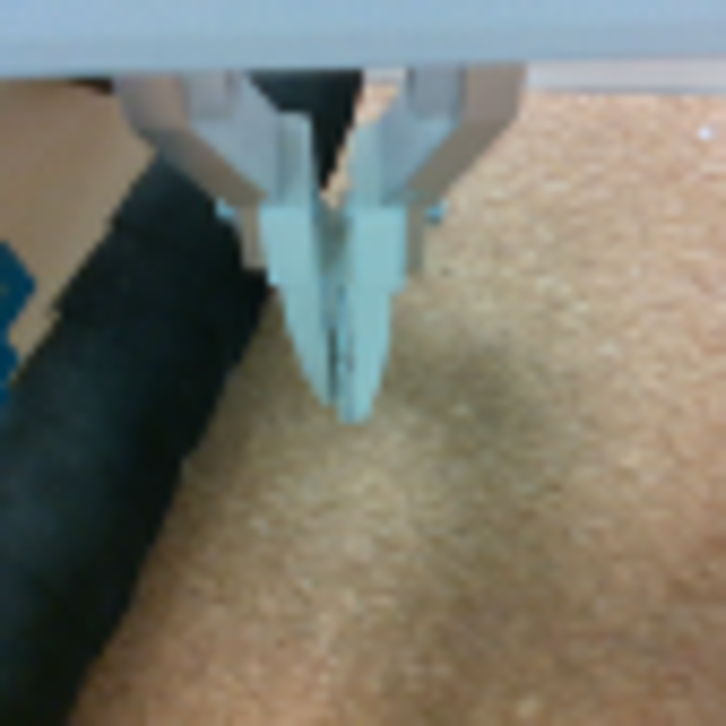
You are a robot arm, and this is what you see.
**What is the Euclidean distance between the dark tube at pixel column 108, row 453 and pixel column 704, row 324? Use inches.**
About 7.8 inches.

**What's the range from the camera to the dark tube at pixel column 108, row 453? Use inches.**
Depth: 10.9 inches.

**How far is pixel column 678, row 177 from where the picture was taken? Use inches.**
That's 13.5 inches.

